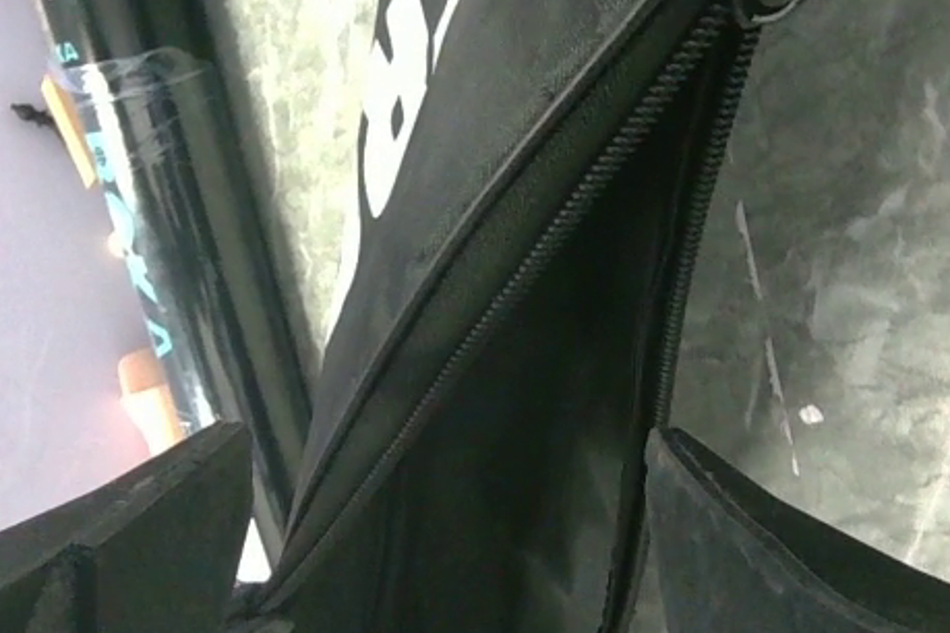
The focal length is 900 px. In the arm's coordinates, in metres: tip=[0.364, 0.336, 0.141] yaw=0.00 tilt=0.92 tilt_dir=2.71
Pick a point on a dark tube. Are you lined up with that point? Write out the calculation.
Dark tube: at (176, 226)
Where the gripper would land if lowered straight down: (851, 233)
Error right in the image ≈ -0.287 m
Error up in the image ≈ -0.079 m
Image right, in the arm's axes = (cos(yaw), sin(yaw)) = (cos(0.00), sin(0.00)) = (1.000, 0.000)
Image up, in the arm's axes = (-sin(yaw), cos(yaw)) = (0.000, 1.000)
Move = error right × image right + error up × image up = -0.287 × (1.000, 0.000) + (-0.079) × (0.000, 1.000) = (-0.287, -0.079) m
Target = tip + move = (0.364, 0.336) + (-0.287, -0.079) = (0.077, 0.257) m
Distance to move = √((-0.287)² + (-0.079)²) = 0.298 m
Lined up (within 0.02 m)? 0.298 ≥ 0.02, so no
